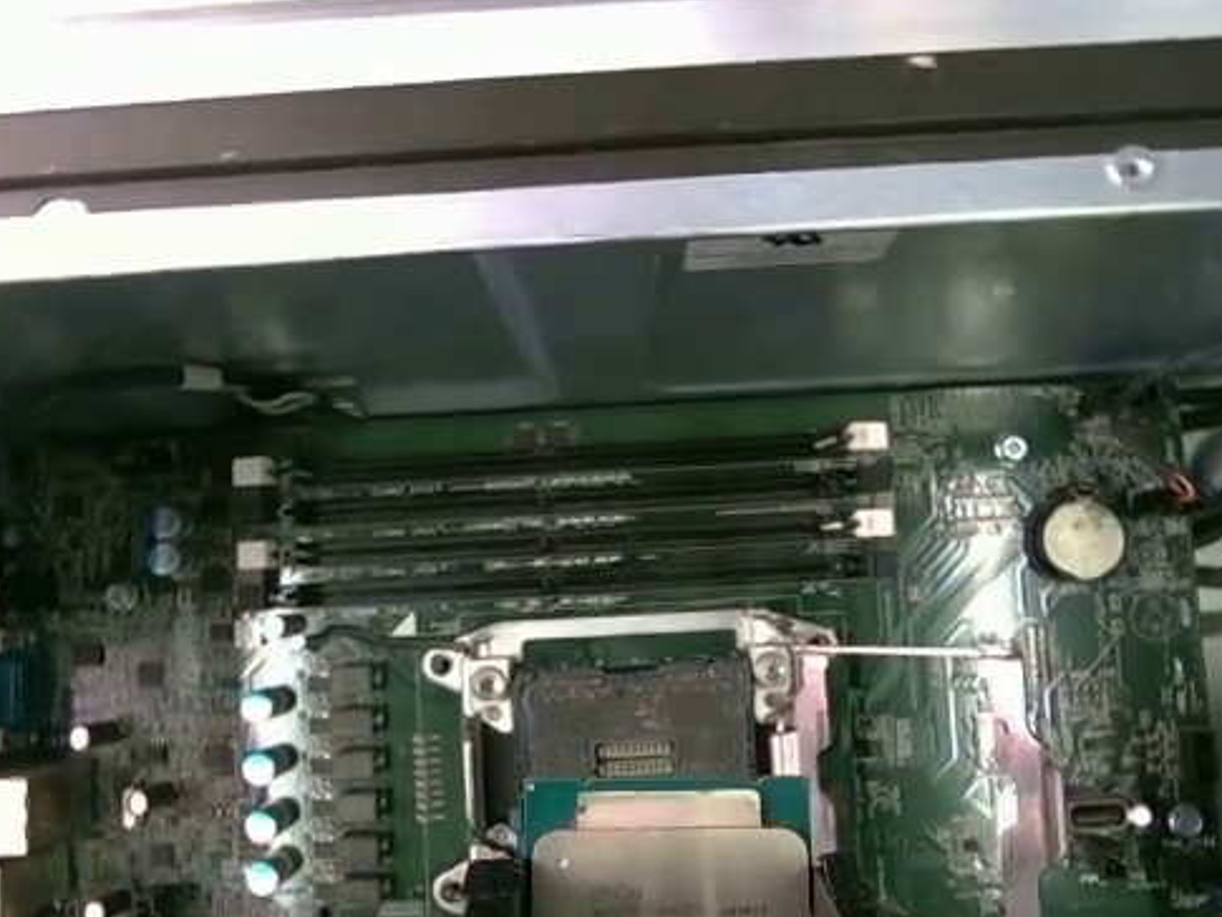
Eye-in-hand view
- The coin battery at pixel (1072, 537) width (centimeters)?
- Just about 2.4 cm.
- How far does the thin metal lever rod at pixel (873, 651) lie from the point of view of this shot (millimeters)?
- Somewhere near 247 mm.
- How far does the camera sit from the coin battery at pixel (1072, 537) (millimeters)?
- It's roughly 245 mm from the lens.
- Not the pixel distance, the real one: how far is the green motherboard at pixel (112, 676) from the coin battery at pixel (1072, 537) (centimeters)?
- They're about 24.3 cm apart.
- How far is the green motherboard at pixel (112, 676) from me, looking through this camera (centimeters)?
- It's roughly 25.3 cm from the lens.
